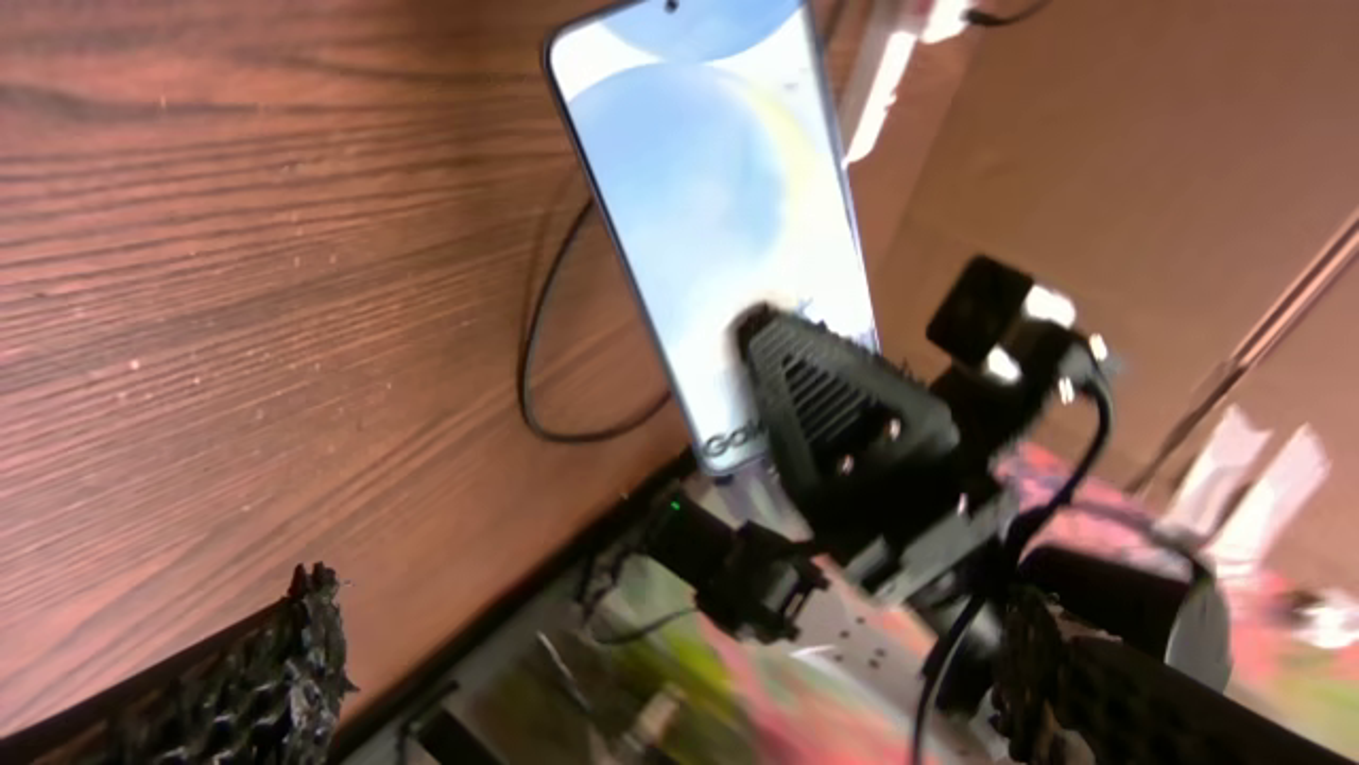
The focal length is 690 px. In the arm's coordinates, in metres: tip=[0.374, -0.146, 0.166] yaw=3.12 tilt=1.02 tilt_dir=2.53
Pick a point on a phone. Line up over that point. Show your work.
Phone: at (686, 77)
Where the gripper would land: (51, 145)
Gap right in the picture ~ 0.123 m
Gap up in the picture ~ -0.009 m (measured in the arm's xy plane; from this camera angle, the point appears above the landing spot)
Picture right, in the arm's axes = (cos(yaw), sin(yaw)) = (cos(3.12), sin(3.12)) = (-1.000, 0.022)
Picture up, in the arm's axes = (-sin(yaw), cos(yaw)) = (-0.022, -1.000)
Move = gap right * picture right + gap up * picture up = 0.123 * (-1.000, 0.022) + (-0.009) * (-0.022, -1.000) = (-0.123, 0.012) m
Goal = tip + move = (0.374, -0.146) + (-0.123, 0.012) = (0.251, -0.134) m
Length of the move = sqrt((-0.123)**2 + 0.012**2) = 0.124 m
Lined up before moving (within 0.02 m)? 0.124 >= 0.02, so no
